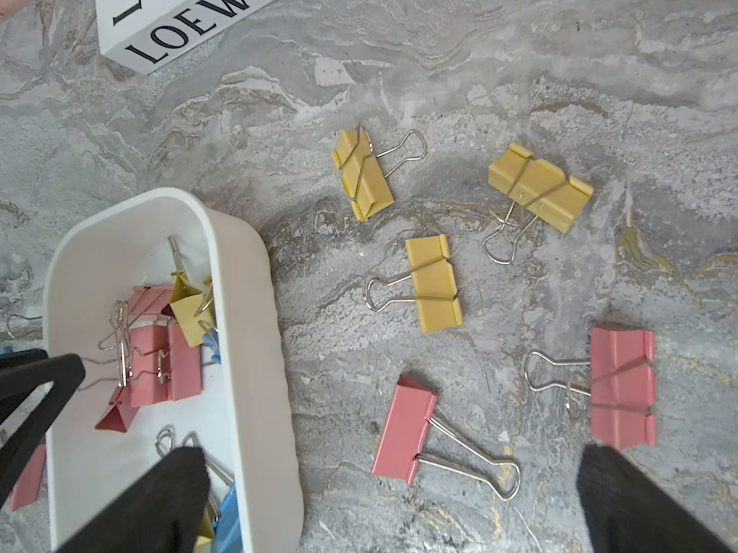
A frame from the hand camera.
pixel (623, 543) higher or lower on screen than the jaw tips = lower
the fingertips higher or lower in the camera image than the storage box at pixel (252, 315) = lower
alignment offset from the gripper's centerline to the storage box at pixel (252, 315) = left 90 mm, down 68 mm
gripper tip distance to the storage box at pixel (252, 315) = 181 mm
